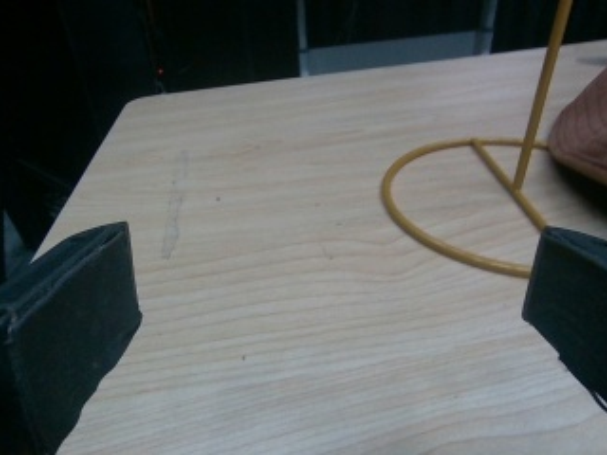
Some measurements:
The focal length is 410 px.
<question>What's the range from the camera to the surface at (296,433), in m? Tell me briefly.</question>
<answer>Measured from the camera, the surface at (296,433) is 0.14 metres away.</answer>
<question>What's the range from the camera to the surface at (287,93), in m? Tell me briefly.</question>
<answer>Measured from the camera, the surface at (287,93) is 0.48 metres away.</answer>
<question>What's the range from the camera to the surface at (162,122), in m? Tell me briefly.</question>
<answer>Measured from the camera, the surface at (162,122) is 0.43 metres away.</answer>
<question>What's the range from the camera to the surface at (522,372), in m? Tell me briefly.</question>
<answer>Measured from the camera, the surface at (522,372) is 0.16 metres away.</answer>
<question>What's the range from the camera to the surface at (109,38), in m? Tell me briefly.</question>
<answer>Measured from the camera, the surface at (109,38) is 1.38 metres away.</answer>
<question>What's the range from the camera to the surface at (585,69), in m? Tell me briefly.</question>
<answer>Measured from the camera, the surface at (585,69) is 0.47 metres away.</answer>
